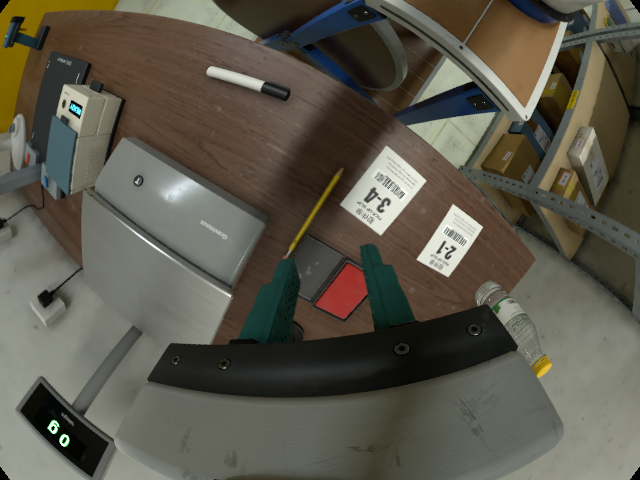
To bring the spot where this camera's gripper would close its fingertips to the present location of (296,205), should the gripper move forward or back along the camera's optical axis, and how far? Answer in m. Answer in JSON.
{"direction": "forward", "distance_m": 0.194}

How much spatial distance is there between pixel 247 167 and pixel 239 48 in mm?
189

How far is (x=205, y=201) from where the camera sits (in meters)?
0.299

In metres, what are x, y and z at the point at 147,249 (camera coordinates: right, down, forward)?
(-0.242, 0.013, 0.271)

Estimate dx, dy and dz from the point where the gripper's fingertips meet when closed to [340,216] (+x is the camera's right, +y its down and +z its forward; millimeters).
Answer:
(25, -51, 198)

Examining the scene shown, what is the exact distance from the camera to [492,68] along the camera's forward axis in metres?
0.163

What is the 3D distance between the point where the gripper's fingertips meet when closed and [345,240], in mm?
216

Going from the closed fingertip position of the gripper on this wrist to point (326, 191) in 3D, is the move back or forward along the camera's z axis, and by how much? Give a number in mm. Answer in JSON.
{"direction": "forward", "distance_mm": 177}

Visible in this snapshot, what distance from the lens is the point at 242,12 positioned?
0.397m

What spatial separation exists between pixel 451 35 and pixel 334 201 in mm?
273

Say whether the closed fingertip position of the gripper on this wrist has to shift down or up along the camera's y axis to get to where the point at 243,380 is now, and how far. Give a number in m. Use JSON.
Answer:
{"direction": "down", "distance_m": 0.021}

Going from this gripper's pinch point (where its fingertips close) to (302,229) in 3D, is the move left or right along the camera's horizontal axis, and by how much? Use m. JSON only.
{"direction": "left", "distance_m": 0.032}

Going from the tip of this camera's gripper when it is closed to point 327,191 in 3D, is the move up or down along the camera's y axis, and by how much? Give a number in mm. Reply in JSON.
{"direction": "up", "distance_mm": 85}

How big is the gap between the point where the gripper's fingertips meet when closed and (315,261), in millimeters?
227

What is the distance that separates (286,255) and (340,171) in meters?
0.154

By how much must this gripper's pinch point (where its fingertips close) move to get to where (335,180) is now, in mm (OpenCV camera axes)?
(16, -99, 170)

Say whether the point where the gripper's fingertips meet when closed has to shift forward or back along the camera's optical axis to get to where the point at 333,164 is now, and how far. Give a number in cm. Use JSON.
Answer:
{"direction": "forward", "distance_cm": 16.8}

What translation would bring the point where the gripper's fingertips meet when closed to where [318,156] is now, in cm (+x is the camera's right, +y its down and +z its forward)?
(-0.8, -13.3, 16.5)

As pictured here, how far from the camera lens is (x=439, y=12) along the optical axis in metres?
0.145

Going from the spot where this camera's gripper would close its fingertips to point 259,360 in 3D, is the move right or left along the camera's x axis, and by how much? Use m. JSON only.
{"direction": "left", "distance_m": 0.023}
